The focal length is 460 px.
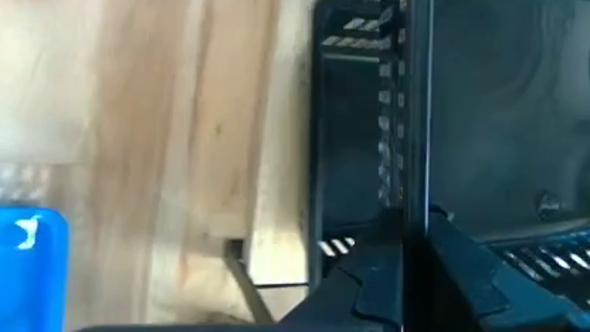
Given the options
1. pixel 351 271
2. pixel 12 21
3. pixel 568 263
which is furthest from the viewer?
pixel 12 21

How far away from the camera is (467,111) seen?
7.46 inches

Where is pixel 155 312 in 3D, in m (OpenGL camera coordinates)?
(-0.071, -0.076, -0.255)

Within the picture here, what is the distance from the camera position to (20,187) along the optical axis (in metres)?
0.226

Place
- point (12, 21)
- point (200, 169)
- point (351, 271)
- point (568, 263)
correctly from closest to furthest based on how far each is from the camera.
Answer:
point (351, 271) → point (568, 263) → point (12, 21) → point (200, 169)

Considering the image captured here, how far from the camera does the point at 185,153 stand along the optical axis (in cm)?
24.7

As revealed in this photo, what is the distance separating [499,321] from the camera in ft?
0.183

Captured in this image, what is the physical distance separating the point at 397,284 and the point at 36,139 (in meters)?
0.207

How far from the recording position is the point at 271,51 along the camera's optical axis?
0.246 metres

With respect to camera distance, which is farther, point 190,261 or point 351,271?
point 190,261

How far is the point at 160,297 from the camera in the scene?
0.835 ft

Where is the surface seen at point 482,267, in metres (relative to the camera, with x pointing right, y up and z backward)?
(0.030, -0.016, -0.071)

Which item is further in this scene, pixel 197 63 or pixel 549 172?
pixel 197 63

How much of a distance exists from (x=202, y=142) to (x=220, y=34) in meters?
0.057

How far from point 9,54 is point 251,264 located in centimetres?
14.3

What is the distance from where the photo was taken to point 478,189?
19.5cm

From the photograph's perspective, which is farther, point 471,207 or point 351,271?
point 471,207

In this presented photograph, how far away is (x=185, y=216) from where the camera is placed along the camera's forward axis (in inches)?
9.93

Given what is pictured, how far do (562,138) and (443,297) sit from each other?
0.164m

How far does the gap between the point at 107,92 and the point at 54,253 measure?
7.9cm

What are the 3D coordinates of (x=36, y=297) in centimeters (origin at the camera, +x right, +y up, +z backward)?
(-11.8, -6.1, -23.4)

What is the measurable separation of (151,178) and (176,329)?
215 millimetres

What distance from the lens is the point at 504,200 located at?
0.197 meters
